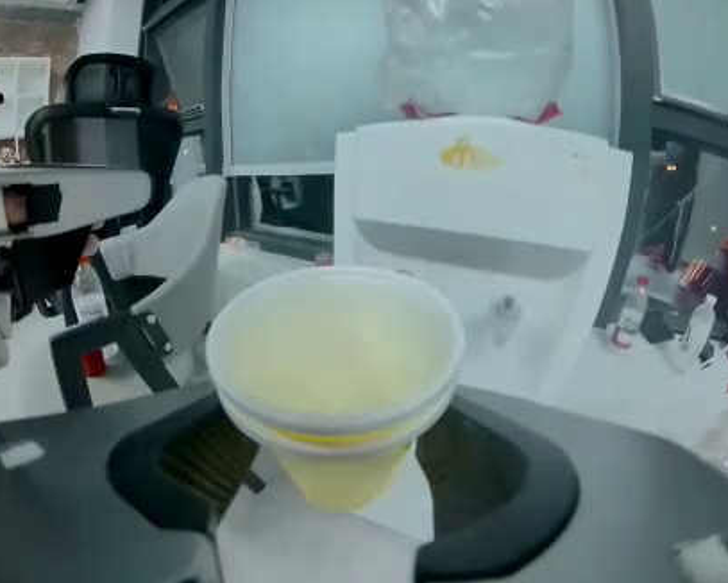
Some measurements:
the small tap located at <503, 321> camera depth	29.8 cm
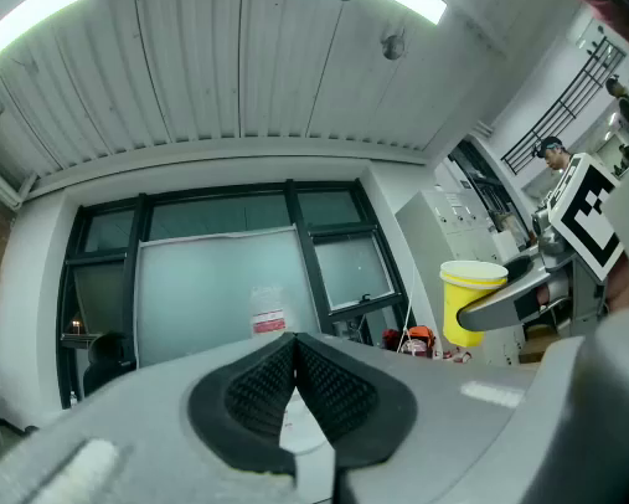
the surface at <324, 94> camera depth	147.0 cm
